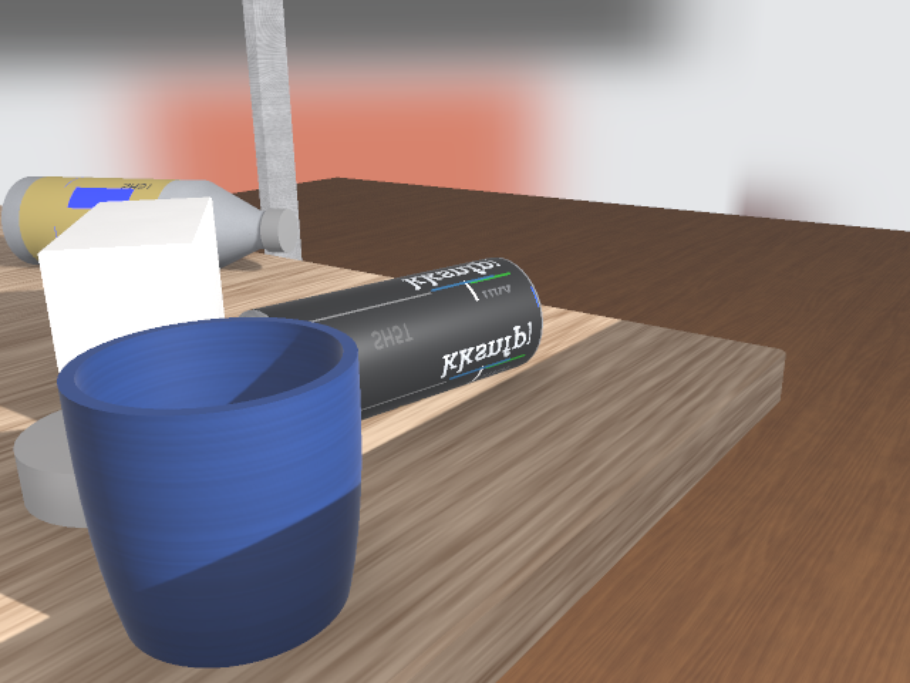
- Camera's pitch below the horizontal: 18 degrees
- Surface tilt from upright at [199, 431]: 0 degrees
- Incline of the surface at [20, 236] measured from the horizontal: 80 degrees
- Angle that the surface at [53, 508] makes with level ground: 90 degrees
